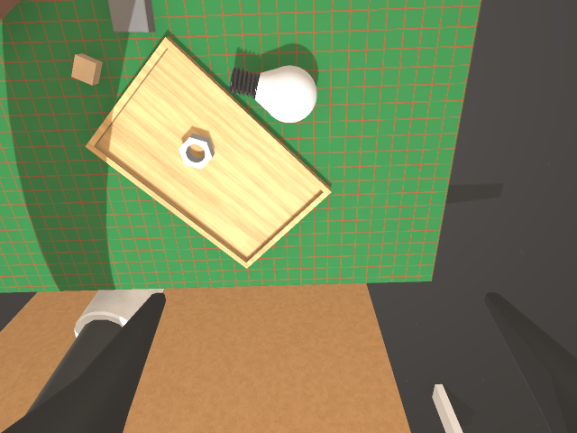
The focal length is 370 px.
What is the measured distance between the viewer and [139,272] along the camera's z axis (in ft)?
1.659

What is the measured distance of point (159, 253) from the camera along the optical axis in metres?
0.492

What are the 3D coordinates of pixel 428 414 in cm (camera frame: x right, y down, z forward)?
(75.1, 106.0, 200.4)

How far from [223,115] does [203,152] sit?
4.9 cm

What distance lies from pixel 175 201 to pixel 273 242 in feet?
0.426

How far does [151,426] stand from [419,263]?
0.574 m

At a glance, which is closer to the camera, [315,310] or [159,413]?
[159,413]

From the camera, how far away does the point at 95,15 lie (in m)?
0.365

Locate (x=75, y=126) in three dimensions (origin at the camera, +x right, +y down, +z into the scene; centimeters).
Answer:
(-23.6, -9.9, 41.5)

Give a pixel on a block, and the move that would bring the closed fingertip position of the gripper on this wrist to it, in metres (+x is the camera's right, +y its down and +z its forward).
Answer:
[87, 69], offset (-0.212, -0.171, 0.262)

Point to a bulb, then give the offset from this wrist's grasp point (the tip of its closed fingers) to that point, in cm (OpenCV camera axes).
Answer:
[279, 91], offset (-2.0, -14.0, 23.6)

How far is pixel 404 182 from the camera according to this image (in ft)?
1.462

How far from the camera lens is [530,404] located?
6.453ft

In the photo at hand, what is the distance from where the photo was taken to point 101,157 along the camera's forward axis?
0.418 metres

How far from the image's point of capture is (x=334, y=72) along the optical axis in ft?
1.276

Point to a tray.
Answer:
(240, 170)

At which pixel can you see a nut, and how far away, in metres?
(194, 160), 0.418 metres

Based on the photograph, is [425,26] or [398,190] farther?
[398,190]

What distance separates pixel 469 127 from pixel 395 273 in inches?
39.36

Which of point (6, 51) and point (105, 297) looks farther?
point (105, 297)

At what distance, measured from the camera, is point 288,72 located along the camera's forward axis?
1.145ft
